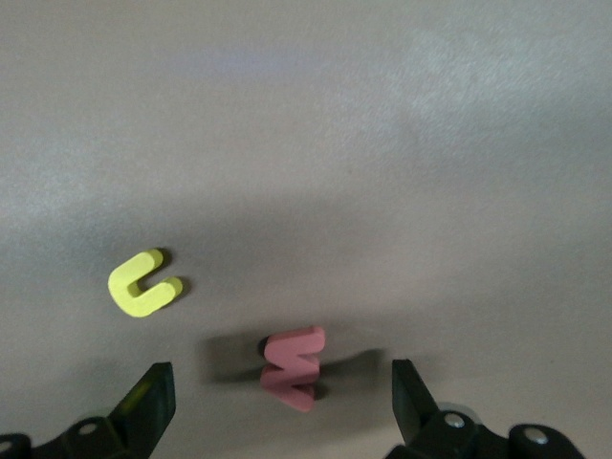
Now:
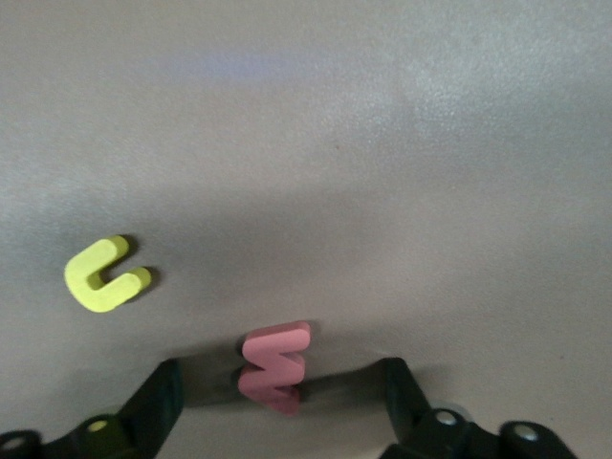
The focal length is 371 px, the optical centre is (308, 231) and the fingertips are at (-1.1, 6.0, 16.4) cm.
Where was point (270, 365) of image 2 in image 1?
[289, 366]
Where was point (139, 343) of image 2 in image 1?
[170, 345]
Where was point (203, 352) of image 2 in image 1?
[227, 352]
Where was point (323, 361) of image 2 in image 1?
[332, 350]
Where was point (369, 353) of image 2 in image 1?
[373, 340]
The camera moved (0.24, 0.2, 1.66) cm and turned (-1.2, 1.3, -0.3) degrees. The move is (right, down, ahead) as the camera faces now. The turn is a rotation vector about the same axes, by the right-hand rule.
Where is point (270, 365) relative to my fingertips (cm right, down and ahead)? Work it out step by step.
In image 1: (289, 366)
Lens distortion: small
Without the rotation = (289, 366) rotated by (1.2, -1.3, 0.3) degrees = (280, 357)
Parallax in x = 280 - 270 = 10 px
Pixels from centre = 280 - 308 = -28 px
Depth = (focal length · move right - pixels from centre · move ahead) / parallax = (371 · 0.24 - (-28) · 1.66) / 10 = (89.04 - (-46.48)) / 10 = 135.52 / 10 = 13.6 cm
Right of the camera = (x - centre x) · depth / focal length = (270 - 308) · 13.6 / 371 = -1.4 cm
Down from the camera = (y - centre y) · depth / focal length = (365 - 231) · 13.6 / 371 = 4.9 cm
Offset = (right, down, depth) - fingertips = (-1.4, 4.9, 13.6) - (-1.1, 6.0, 16.4) = (-0.3, -1.1, -2.8) cm
Between the fingers? maybe
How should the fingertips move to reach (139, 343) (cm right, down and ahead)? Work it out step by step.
In image 1: (170, 345)
Lens distortion: small
Without the rotation = (170, 345) rotated by (1.2, -1.3, 0.3) degrees = (161, 337)
Parallax in x = 161 - 139 = 22 px
Pixels from centre = 161 - 308 = -147 px
Depth = (focal length · move right - pixels from centre · move ahead) / parallax = (371 · 0.24 - (-147) · 1.66) / 22 = (89.04 - (-244.02)) / 22 = 333.06 / 22 = 15.1 cm
Right of the camera = (x - centre x) · depth / focal length = (139 - 308) · 15.1 / 371 = -6.9 cm
Down from the camera = (y - centre y) · depth / focal length = (343 - 231) · 15.1 / 371 = 4.6 cm
Offset = (right, down, depth) - fingertips = (-6.9, 4.6, 15.1) - (-1.1, 6.0, 16.4) = (-5.8, -1.4, -1.3) cm
Between the fingers? no
